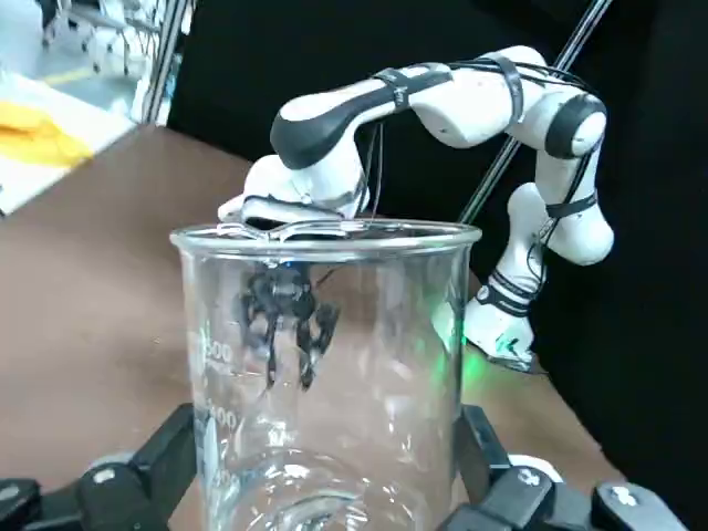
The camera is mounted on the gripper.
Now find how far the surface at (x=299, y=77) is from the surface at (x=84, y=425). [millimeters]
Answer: 1217 millimetres.
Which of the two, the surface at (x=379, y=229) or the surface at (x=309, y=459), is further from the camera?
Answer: The surface at (x=379, y=229).
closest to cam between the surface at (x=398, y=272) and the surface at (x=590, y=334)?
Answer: The surface at (x=398, y=272).
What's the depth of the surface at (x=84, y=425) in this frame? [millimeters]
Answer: 469 millimetres.
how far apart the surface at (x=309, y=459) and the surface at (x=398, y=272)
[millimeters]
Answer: 75 millimetres.
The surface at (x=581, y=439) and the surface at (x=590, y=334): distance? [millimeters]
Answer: 251 millimetres.
